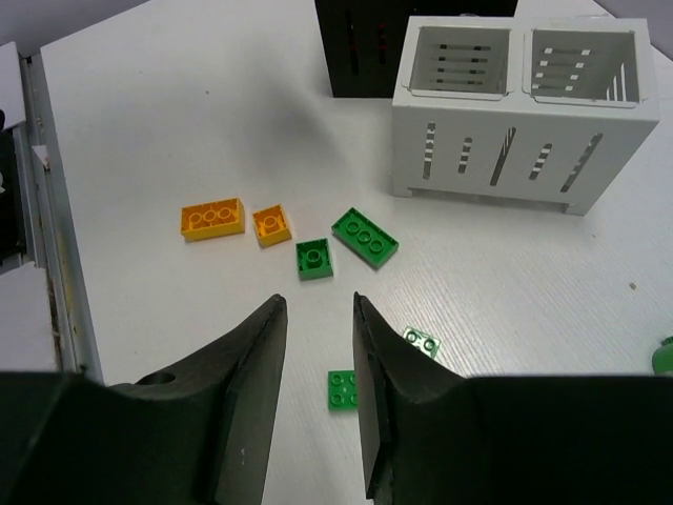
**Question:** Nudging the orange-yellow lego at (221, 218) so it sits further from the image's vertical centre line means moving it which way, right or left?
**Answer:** left

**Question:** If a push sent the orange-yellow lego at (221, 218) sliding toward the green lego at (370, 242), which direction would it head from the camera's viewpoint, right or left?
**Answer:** right

